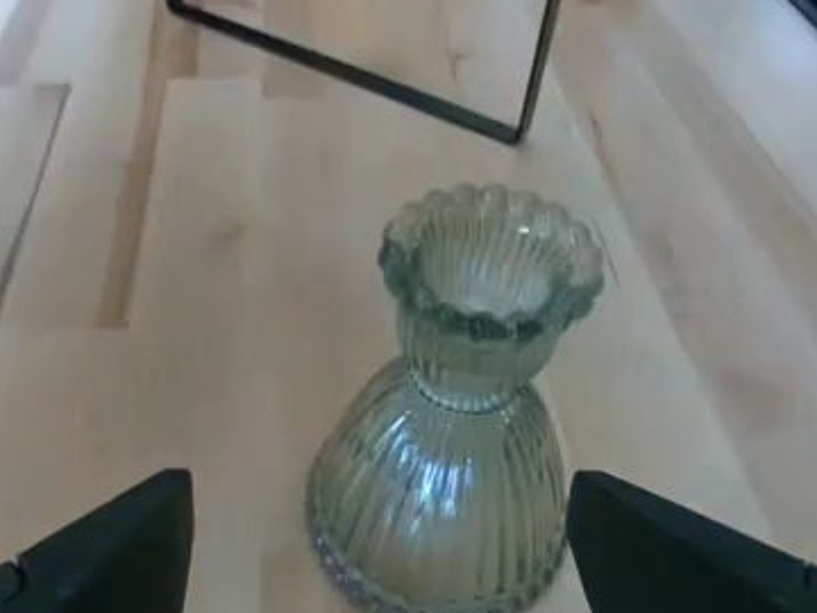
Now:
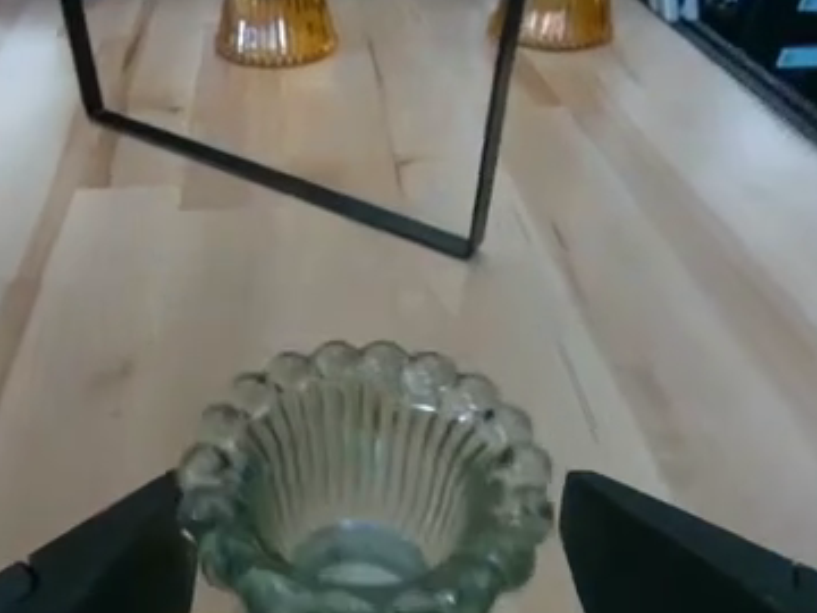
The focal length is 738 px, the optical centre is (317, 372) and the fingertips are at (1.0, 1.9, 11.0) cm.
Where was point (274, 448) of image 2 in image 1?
[429, 247]
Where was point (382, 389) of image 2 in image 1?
[495, 215]
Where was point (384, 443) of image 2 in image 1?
[495, 250]
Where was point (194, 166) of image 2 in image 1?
[270, 59]
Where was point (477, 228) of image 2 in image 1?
[526, 117]
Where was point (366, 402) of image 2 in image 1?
[485, 225]
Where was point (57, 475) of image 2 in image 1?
[196, 312]
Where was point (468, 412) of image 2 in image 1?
[549, 230]
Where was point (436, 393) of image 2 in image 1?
[530, 218]
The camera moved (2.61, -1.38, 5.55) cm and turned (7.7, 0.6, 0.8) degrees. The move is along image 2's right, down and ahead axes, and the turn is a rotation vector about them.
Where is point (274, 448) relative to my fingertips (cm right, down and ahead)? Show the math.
In image 1: (429, 247)
Lens distortion: small
Corrected for the turn = (429, 247) rotated by (-7.7, -0.6, -0.8) degrees = (419, 346)
Parallax in x = 419 − 274 = 145 px
Pixels from centre = 419 − 317 = 102 px
Depth = (focal length × move right − pixels from centre × move ahead) / parallax = (738 × 2.61 − 102 × 5.55) / 145 = (1926.18 − 566.1) / 145 = 1360.08 / 145 = 9.4 cm
Right of the camera = (x − centre x) × depth / focal length = (274 − 317) × 9.4 / 738 = -0.5 cm
Down from the camera = (y − centre y) × depth / focal length = (448 − 372) × 9.4 / 738 = 1.0 cm
From the fingertips = (right, down, depth) − fingertips = (-0.5, 1.0, 9.4) − (1.0, 1.9, 11.0) = (-1.5, -0.9, -1.6) cm
If I closed now, would that point be between the fingertips? maybe
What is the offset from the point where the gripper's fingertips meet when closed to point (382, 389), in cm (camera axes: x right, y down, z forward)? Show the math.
In image 1: (495, 215)
Lens distortion: small
Corrected for the turn = (495, 215) rotated by (-7.7, -0.6, -0.8) degrees = (482, 314)
Parallax in x = 482 − 382 = 100 px
Pixels from centre = 482 − 317 = 165 px
Depth = (focal length × move right − pixels from centre × move ahead) / parallax = (738 × 2.61 − 165 × 5.55) / 100 = (1926.18 − 915.75) / 100 = 1010.43 / 100 = 10.1 cm
Right of the camera = (x − centre x) × depth / focal length = (382 − 317) × 10.1 / 738 = 0.9 cm
Down from the camera = (y − centre y) × depth / focal length = (389 − 372) × 10.1 / 738 = 0.2 cm
From the fingertips = (right, down, depth) − fingertips = (0.9, 0.2, 10.1) − (1.0, 1.9, 11.0) = (-0.1, -1.7, -0.9) cm
If I closed now, would that point be between the fingertips? no
